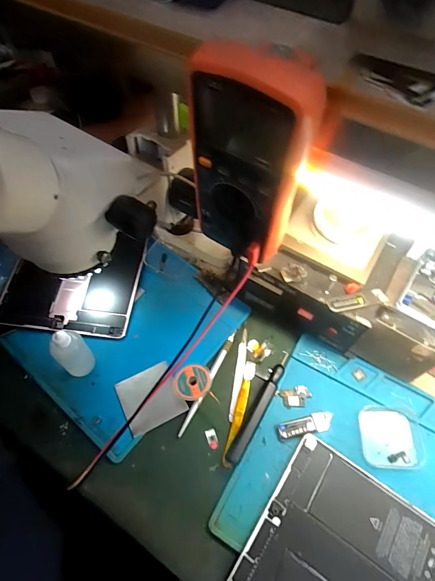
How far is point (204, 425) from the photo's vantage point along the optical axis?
38.3cm

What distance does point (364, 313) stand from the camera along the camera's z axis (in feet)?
1.207

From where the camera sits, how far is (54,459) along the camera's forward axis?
0.363 m

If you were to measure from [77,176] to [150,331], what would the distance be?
0.800 ft

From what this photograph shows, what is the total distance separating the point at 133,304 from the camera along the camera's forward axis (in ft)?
1.524

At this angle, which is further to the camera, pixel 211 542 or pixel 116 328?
pixel 116 328

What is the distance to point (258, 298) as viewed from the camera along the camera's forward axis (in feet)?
1.419

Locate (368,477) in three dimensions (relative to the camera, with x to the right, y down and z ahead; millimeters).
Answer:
(159, 197, 355)

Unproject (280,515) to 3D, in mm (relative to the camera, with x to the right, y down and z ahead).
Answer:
(62, 223, 335)

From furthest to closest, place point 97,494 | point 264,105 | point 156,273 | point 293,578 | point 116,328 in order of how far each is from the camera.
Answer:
point 156,273 → point 116,328 → point 97,494 → point 293,578 → point 264,105

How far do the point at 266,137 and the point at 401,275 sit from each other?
0.381 metres

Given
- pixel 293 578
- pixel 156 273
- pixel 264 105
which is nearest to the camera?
pixel 264 105

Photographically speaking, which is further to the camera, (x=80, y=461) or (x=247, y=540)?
(x=80, y=461)

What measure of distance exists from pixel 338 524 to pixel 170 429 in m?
0.192

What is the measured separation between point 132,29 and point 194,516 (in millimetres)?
452

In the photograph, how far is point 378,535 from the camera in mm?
324

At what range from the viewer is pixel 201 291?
475 millimetres

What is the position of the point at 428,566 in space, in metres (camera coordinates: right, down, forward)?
(0.197, 0.256, 0.314)

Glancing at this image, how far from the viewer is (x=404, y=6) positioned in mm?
186

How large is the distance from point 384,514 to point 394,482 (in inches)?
1.31

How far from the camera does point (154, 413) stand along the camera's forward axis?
0.384m

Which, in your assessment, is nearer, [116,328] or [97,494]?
[97,494]

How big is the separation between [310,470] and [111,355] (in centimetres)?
26.4
